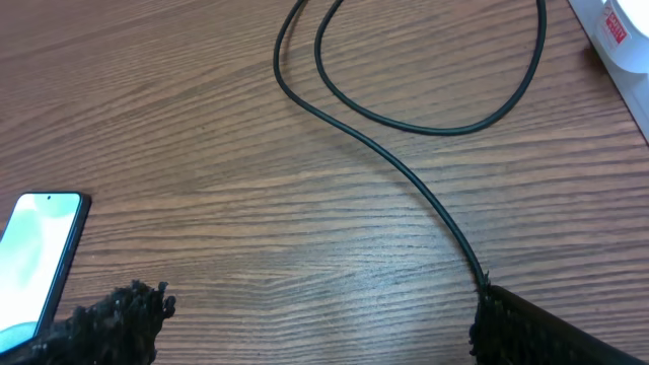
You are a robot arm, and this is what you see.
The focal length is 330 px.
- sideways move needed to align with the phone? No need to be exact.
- 9 inches left
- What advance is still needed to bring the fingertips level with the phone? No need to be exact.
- About 6 inches
